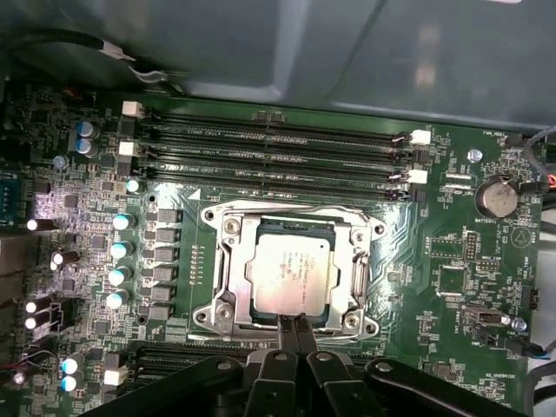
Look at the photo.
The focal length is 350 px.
Q1. Figure out the depth difference between the spot at column 519, row 147 and the closer spot at column 41, row 60
A1. 0.052 m.

Q2. Distance of the spot at column 189, row 196 from the lens?
A2. 0.190 m.

Q3. how far away is the spot at column 166, row 339 from the camera in this shot
A3. 0.190 m.

Q4. How far away does the spot at column 120, row 201 sit from the point where this was shot?
A4. 0.188 m.

Q5. What's the as-the-crow-flies distance from the spot at column 189, row 196 to the spot at column 112, row 128?
A5. 0.057 m.

Q6. Check whether the distance from the camera to the spot at column 112, row 128 is below 0.3 m. Return a boolean.
A6. True

Q7. What's the depth of the spot at column 307, row 74 in this frame?
A7. 0.150 m.

